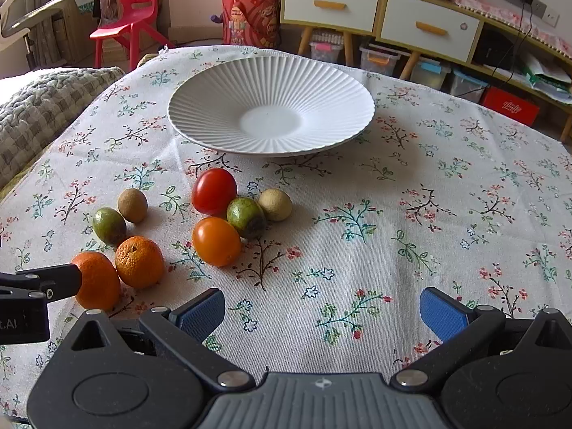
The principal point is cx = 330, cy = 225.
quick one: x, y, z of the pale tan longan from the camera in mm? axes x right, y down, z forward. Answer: (-34, -11, 221)
